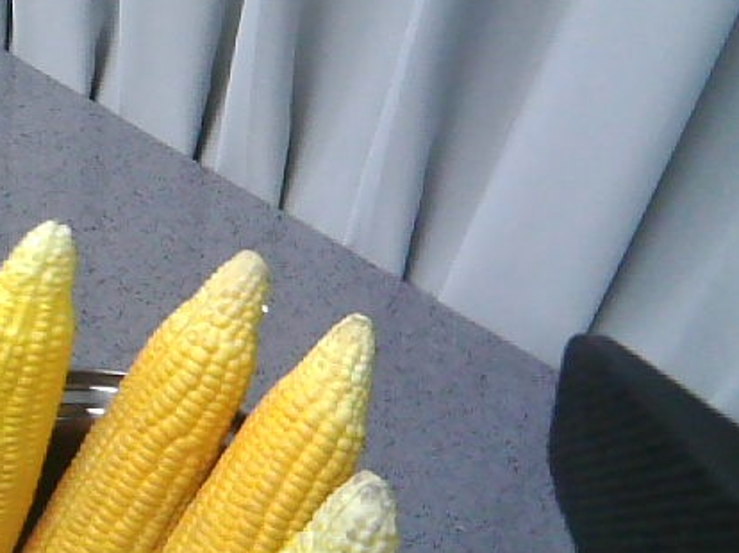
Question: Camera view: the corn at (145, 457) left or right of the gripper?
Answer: left

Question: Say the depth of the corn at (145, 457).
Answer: 32.0 cm

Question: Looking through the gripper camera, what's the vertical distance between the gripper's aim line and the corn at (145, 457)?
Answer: 13.8 cm down

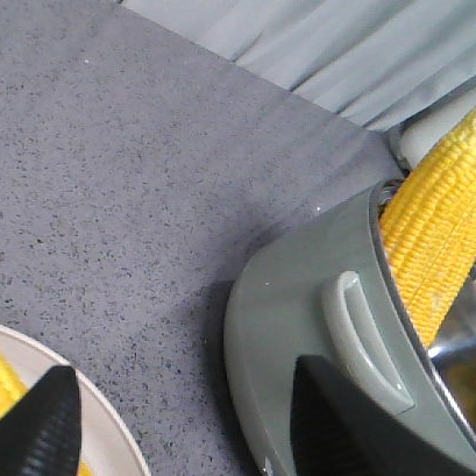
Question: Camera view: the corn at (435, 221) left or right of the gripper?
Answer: right

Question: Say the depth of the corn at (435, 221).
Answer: 33.5 cm

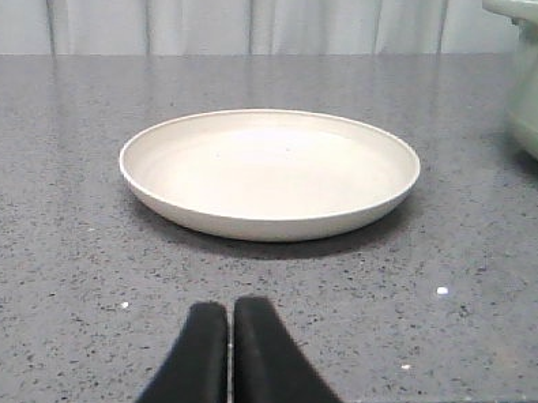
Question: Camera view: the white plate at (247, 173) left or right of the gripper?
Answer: right

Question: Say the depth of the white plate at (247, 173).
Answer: 47.3 cm

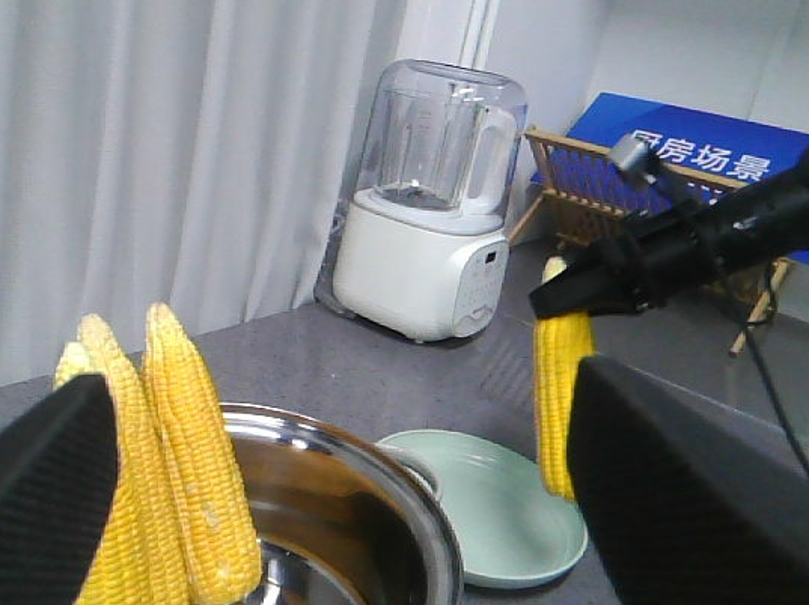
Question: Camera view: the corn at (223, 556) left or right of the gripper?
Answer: left

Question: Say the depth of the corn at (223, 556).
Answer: 43.6 cm

